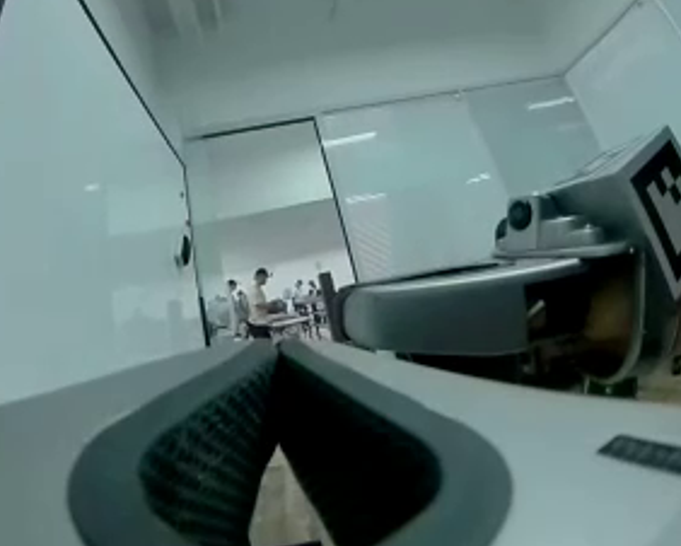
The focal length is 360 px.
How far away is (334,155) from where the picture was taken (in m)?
2.100

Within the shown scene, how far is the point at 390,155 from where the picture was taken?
2.170 metres

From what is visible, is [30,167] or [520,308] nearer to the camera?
[520,308]

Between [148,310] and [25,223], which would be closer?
[25,223]

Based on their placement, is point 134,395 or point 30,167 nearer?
point 134,395

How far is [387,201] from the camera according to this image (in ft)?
7.119

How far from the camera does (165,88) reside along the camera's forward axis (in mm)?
1820

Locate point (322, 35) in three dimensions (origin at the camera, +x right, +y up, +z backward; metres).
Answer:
(-0.076, 1.531, -2.029)

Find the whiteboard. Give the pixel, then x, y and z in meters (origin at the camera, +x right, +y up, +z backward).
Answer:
(71,221), at (-0.440, 0.062, -0.501)

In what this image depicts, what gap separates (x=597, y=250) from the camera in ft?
0.488

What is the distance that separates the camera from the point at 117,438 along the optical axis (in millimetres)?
61

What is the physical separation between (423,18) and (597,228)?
2.725 m

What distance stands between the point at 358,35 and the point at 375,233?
52.38 inches

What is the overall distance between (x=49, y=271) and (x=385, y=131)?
6.790ft

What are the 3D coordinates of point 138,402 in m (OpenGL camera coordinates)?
(-0.042, -0.030, -0.074)

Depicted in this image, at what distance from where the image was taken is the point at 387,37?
213.0 cm

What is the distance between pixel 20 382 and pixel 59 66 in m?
0.529

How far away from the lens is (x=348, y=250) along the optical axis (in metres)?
2.125
